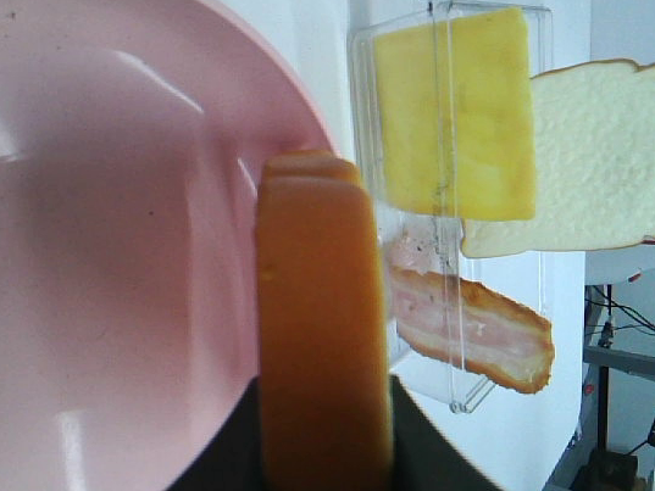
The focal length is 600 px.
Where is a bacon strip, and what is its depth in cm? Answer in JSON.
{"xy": [506, 346], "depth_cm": 26.2}
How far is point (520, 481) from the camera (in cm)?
53.7
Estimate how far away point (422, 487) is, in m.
0.078
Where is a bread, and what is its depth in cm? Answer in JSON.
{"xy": [622, 128], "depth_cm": 32.3}
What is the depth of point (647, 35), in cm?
56.4
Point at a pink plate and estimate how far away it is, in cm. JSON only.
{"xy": [105, 127], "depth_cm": 17.4}
